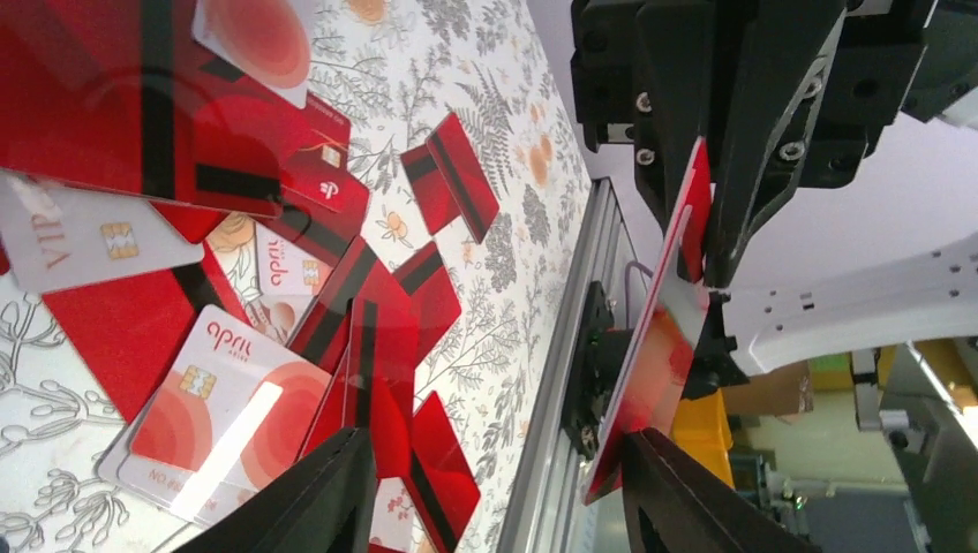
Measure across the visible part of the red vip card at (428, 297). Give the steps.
Real span ≈ 5.5 cm
Opposite edges: (417, 252), (440, 339)
Apparent span = √((440 - 417)² + (339 - 252)²) = 90 px
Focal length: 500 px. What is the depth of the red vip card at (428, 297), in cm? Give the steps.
Distance from the camera = focal length × real span / apparent span = 500 × 5.5 / 90 = 30.6 cm
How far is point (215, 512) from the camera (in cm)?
17.3
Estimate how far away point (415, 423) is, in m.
0.276
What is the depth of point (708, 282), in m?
0.121
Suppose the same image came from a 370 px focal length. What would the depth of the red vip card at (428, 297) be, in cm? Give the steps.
Distance from the camera = focal length × real span / apparent span = 370 × 5.5 / 90 = 22.6 cm
